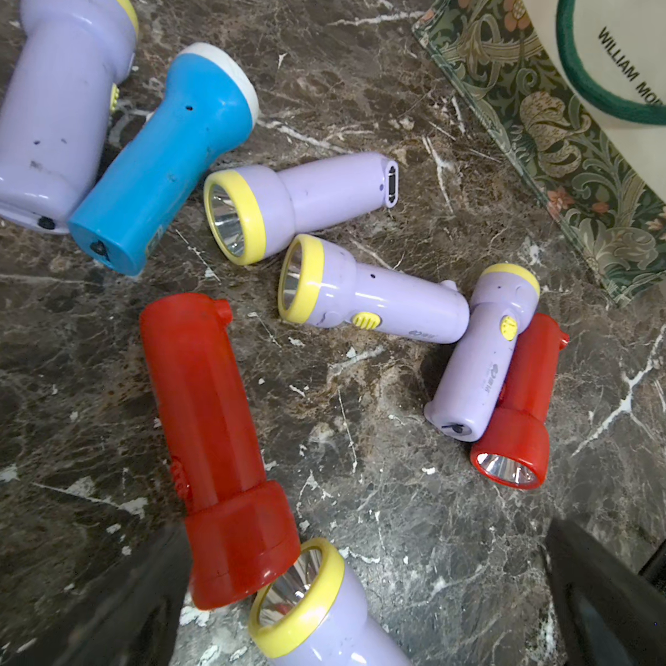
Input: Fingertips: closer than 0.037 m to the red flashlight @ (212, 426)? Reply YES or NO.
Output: NO
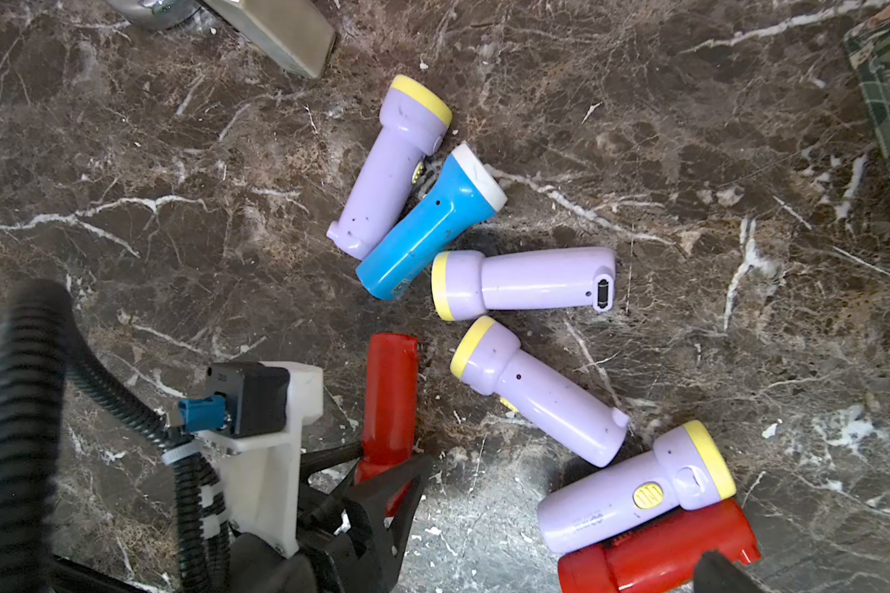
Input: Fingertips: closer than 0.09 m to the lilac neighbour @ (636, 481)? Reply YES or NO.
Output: NO
